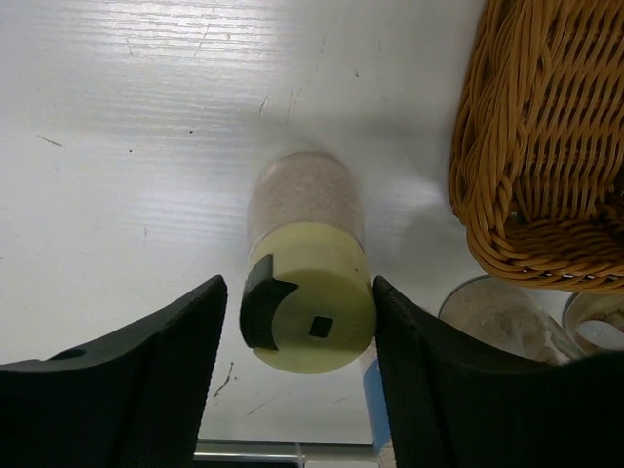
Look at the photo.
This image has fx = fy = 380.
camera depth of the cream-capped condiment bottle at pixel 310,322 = 12.8 cm.
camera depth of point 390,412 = 10.8 cm.
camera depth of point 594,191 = 21.5 cm.
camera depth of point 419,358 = 7.9 cm.
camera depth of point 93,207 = 22.0 cm.
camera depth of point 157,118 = 19.8 cm.
